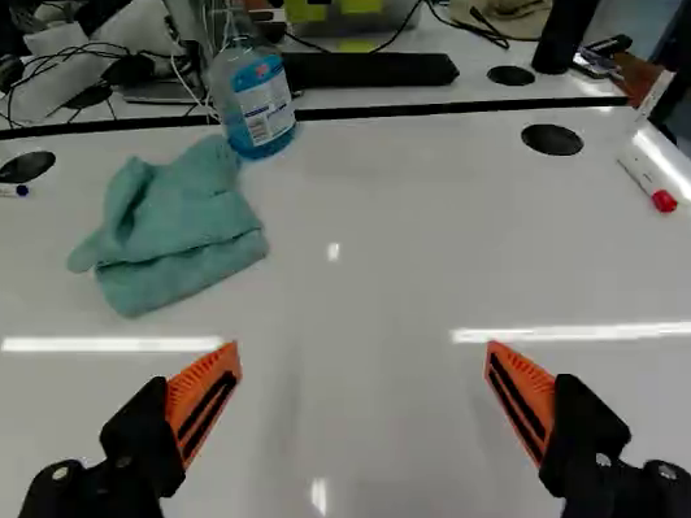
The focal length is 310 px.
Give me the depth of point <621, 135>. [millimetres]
488 mm
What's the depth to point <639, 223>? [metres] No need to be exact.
0.36 m
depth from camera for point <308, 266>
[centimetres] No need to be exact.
35 cm
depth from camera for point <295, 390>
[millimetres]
260 mm
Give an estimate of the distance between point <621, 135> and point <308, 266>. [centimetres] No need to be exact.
55 cm
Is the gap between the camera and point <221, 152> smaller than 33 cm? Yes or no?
no
